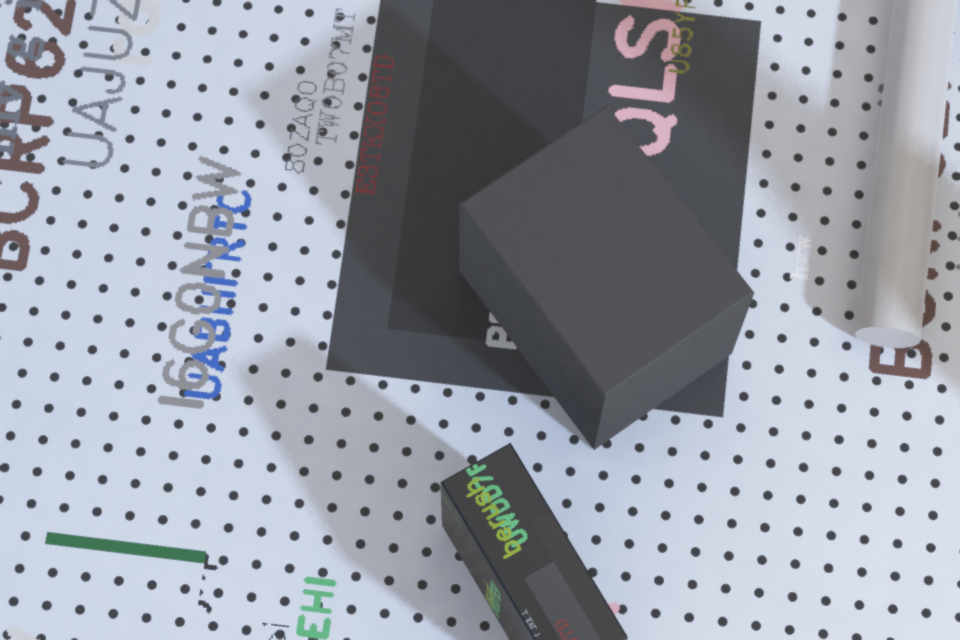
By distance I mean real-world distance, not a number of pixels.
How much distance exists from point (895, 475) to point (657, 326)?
12.8cm

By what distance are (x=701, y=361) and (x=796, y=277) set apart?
63 mm

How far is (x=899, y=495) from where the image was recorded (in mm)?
927

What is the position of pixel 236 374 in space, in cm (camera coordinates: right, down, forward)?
(-9.4, 2.1, 94.0)

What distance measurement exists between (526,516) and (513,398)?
0.312ft

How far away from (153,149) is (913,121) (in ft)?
0.978

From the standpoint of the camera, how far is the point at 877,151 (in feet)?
3.127

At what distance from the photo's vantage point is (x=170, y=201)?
3.152 ft

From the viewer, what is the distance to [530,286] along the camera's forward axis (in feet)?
2.852

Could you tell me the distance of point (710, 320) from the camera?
2.841 feet

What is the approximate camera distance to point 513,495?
2.798 ft

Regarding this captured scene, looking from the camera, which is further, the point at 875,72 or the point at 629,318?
the point at 875,72

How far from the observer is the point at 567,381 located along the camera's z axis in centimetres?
89.8

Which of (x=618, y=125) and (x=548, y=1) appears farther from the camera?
(x=548, y=1)

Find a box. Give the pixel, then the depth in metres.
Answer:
(601, 276), 0.871 metres

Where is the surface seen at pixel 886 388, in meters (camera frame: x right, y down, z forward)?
(0.156, 0.026, 0.940)

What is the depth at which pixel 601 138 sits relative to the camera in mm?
886

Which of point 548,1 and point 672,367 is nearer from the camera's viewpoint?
point 672,367
